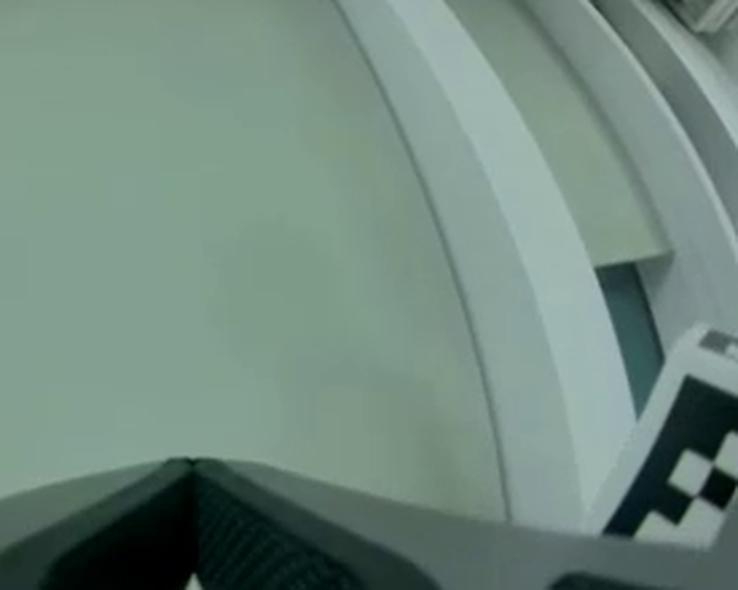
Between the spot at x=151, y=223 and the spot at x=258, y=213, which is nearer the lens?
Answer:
spot at x=151, y=223
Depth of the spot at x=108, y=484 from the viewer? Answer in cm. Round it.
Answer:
8
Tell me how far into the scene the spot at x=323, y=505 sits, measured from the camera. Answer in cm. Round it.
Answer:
9
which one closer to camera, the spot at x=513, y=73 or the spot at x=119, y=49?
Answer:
spot at x=119, y=49
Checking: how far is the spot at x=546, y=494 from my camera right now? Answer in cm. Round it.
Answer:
75
